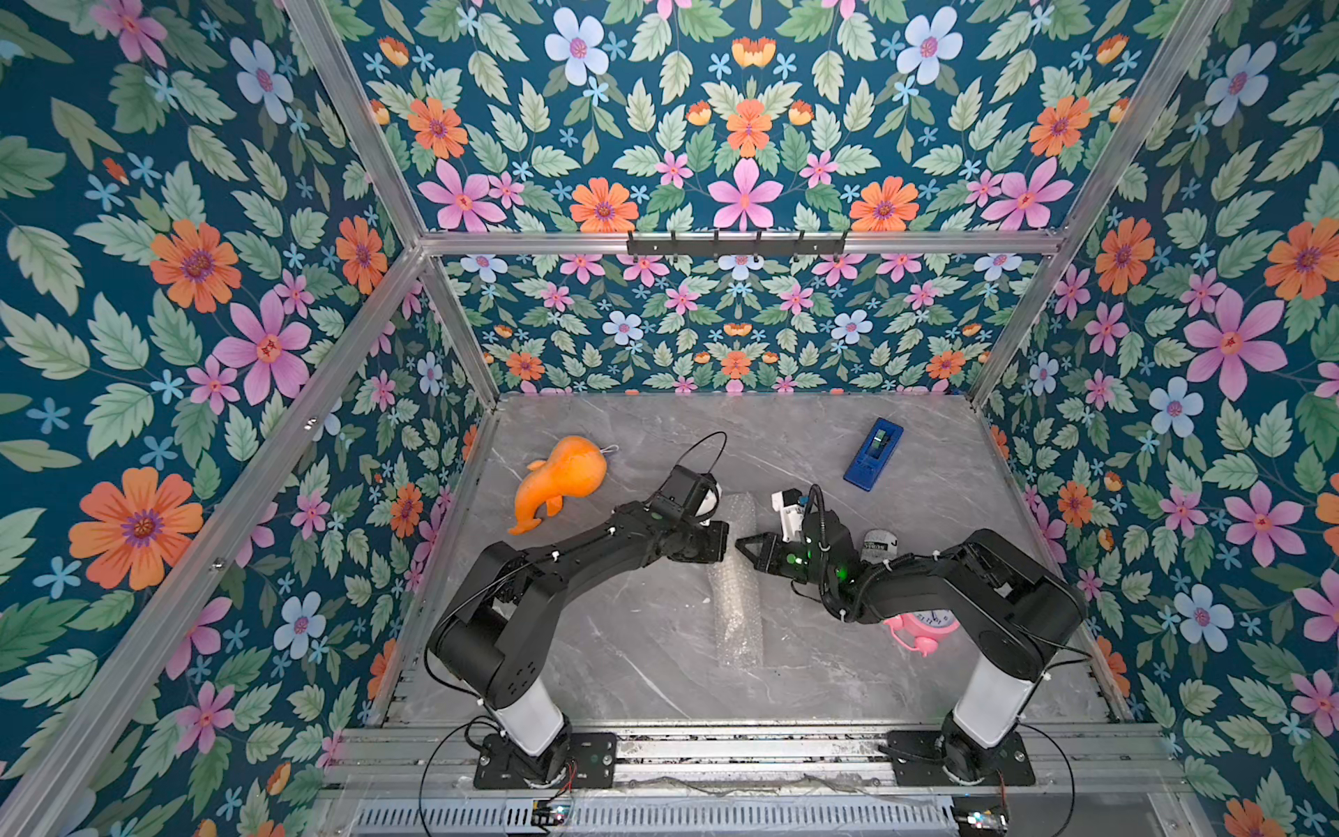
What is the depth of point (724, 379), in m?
1.234
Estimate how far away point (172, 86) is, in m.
0.541
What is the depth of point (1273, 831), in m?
0.631
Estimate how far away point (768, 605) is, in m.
0.905
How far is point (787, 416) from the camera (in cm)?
119.2
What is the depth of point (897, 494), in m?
1.056
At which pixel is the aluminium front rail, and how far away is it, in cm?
(361, 759), 76.8 cm
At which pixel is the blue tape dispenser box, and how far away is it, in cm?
(863, 471), 102.5 cm
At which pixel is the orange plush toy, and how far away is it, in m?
(575, 466), 0.999 m
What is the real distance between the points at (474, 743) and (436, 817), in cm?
9.5
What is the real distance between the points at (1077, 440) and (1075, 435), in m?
0.010
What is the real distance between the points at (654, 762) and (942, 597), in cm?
51.3
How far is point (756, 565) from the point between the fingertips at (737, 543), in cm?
9.5
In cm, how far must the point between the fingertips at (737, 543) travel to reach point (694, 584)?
11.0
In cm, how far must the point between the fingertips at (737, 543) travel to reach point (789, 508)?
12.0
